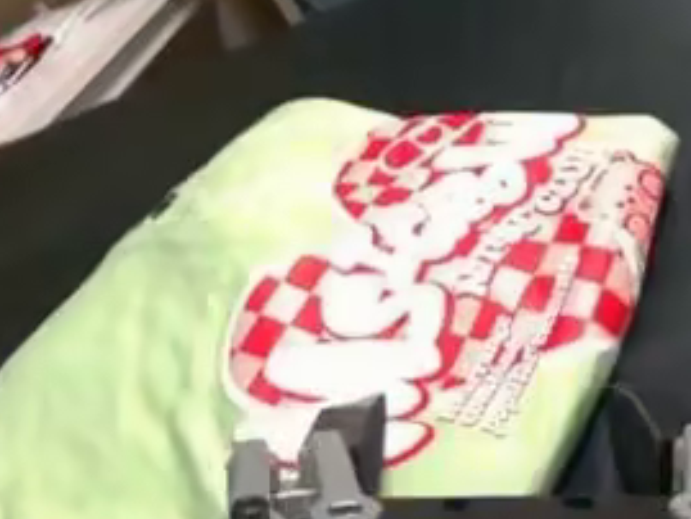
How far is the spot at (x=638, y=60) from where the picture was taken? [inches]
roughly 13.9in
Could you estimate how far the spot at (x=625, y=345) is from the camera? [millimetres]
roughly 240mm
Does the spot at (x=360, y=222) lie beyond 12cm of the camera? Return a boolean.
true
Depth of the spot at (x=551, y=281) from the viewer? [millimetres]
roughly 239mm
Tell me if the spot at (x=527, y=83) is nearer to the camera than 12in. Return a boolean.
false
